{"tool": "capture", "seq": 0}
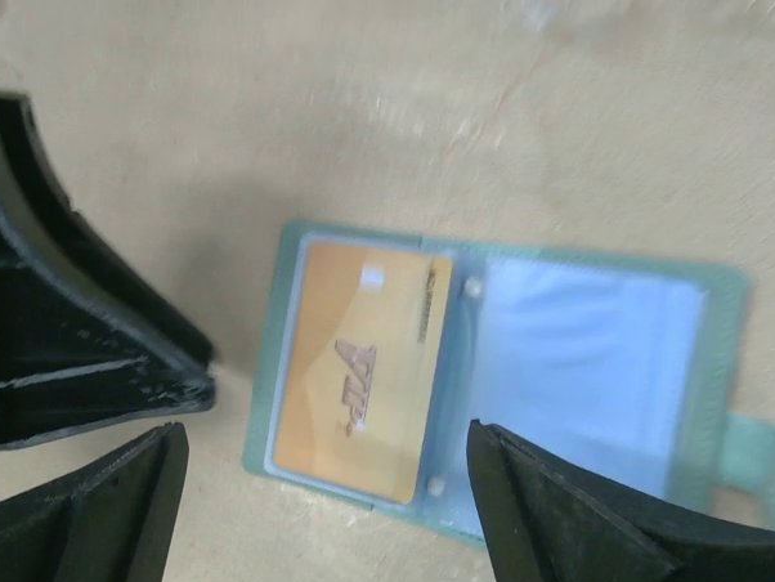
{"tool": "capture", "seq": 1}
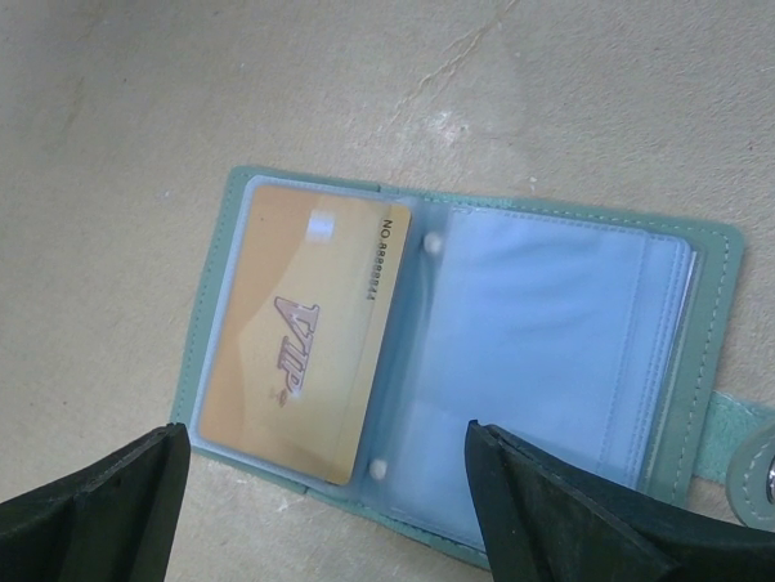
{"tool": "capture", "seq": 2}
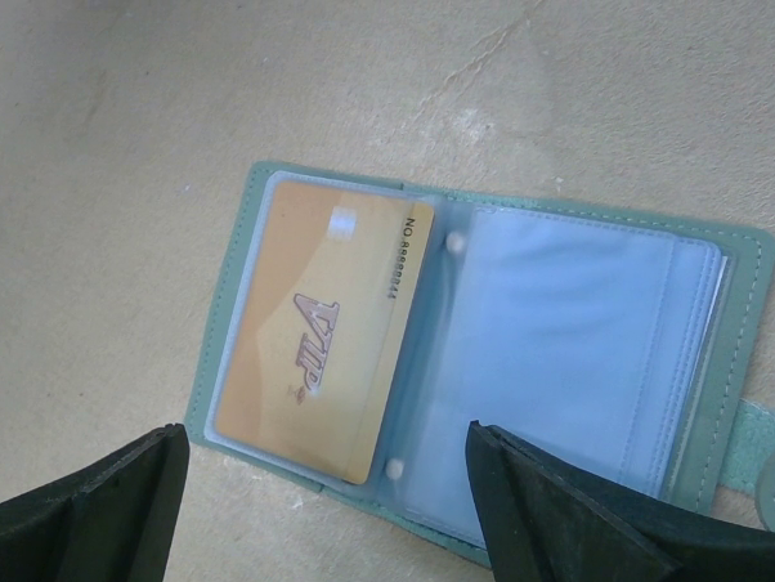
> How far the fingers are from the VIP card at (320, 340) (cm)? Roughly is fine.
~4 cm
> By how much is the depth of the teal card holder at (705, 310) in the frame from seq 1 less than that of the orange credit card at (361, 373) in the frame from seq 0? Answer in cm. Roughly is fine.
6 cm
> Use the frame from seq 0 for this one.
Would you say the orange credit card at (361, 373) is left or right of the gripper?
Right
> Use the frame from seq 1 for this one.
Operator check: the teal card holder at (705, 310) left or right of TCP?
Right
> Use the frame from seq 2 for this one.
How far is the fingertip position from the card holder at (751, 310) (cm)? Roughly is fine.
~11 cm
